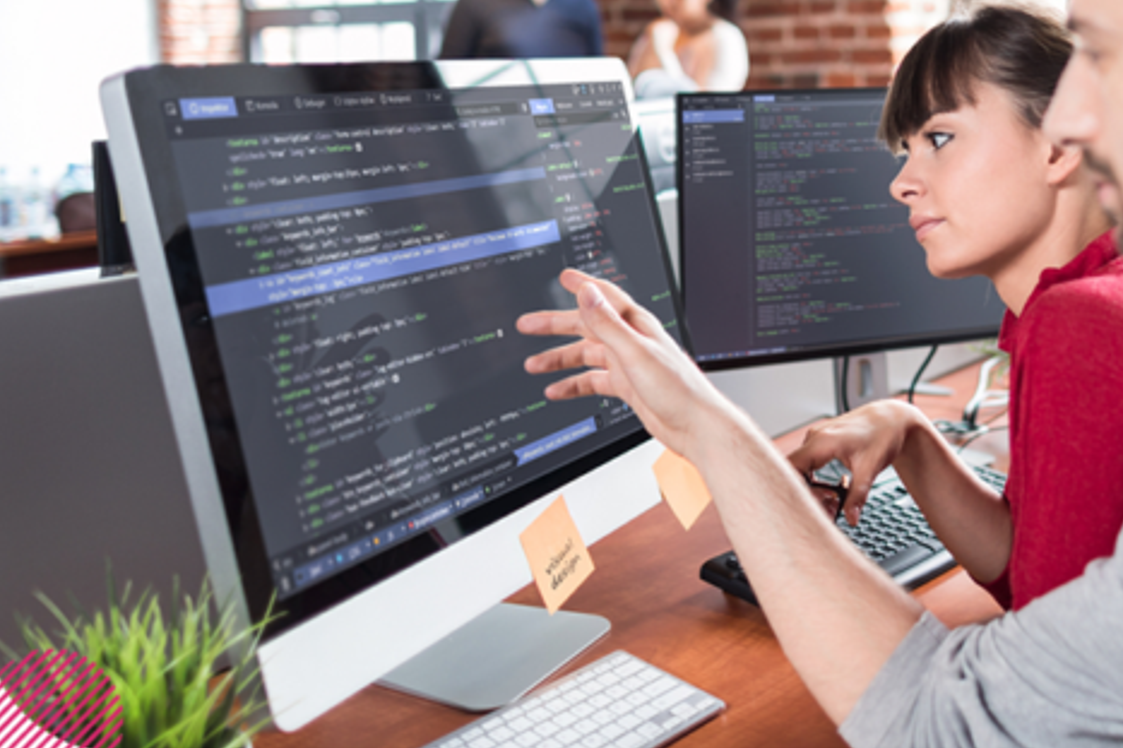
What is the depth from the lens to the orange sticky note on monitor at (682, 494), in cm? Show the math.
Edge pixels: (661, 453), (700, 515)
Real size across the line of sight ≈ 6.7 cm
Size in pixels = √((700 - 661)² + (515 - 453)²) = 73 px
Focal length ≈ 1130 px
Depth = focal length · real size / size in pixels = 1130 · 6.7 / 73 = 103.7 cm
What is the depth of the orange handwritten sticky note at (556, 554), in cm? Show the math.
Edge pixels: (560, 495), (550, 613)
Real size across the line of sight ≈ 9.3 cm
Size in pixels = √((560 - 550)² + (613 - 495)²) = 118 px
Depth = focal length · real size / size in pixels = 1130 · 9.3 / 118 = 89.1 cm
